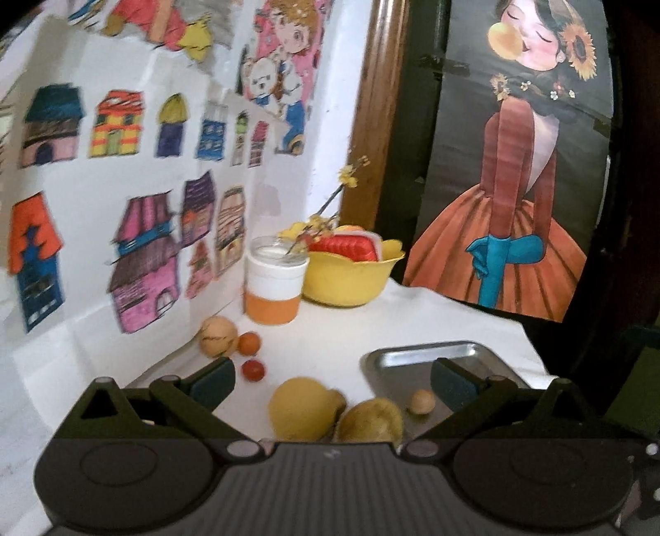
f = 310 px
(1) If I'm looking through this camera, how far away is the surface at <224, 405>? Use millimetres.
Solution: Roughly 270 mm.
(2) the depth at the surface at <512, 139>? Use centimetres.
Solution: Roughly 68.4 cm.
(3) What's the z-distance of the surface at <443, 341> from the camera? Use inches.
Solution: Roughly 18.1 in.
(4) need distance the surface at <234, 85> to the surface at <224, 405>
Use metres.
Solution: Roughly 0.333 m.
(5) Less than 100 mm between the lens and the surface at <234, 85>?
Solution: No.
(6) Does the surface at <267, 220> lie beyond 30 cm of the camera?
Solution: Yes.
